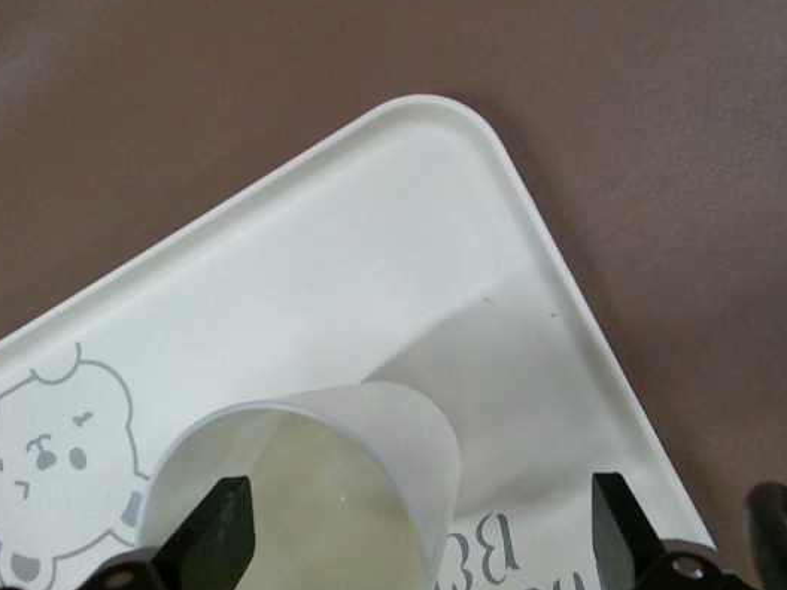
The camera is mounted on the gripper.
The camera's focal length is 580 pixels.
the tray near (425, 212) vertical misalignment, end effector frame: Up by 0.076 m
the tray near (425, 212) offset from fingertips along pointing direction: 0.056 m
